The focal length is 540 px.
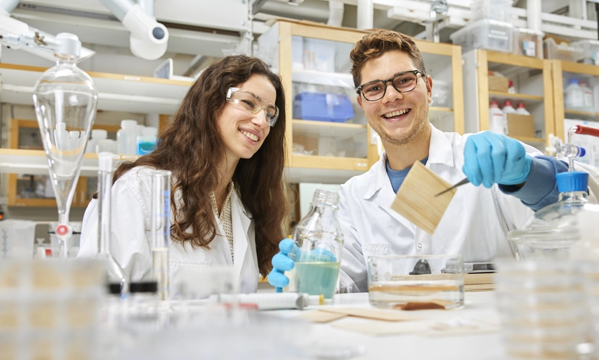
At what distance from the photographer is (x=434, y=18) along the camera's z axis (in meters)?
3.65

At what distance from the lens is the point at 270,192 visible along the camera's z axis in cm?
200

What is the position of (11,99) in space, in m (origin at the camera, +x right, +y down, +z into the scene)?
(-1.72, -0.48, 3.25)

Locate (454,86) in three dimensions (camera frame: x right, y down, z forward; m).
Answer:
(1.06, -0.64, 3.70)

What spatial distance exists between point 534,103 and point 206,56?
7.91ft

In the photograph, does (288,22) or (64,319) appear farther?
(288,22)

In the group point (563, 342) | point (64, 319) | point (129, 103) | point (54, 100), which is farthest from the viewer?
point (129, 103)

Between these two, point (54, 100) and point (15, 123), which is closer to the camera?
point (54, 100)

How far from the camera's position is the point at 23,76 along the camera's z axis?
2.89m

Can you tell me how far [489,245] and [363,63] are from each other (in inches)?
32.3

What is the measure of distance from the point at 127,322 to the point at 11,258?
141 millimetres

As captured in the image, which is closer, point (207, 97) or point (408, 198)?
point (408, 198)

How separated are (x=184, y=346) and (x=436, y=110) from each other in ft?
11.3

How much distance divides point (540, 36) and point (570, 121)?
658mm

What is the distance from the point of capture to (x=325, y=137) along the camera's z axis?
11.4 feet

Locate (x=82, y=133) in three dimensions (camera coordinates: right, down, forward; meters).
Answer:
(-0.36, -0.08, 0.91)

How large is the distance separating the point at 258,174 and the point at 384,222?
50 cm

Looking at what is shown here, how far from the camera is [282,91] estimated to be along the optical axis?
2015 millimetres

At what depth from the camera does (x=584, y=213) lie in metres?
0.62

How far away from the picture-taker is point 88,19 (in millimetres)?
3174

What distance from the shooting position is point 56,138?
34.5 inches

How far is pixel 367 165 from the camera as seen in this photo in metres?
3.36

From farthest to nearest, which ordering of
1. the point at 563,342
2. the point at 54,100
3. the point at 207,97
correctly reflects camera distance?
the point at 207,97, the point at 54,100, the point at 563,342
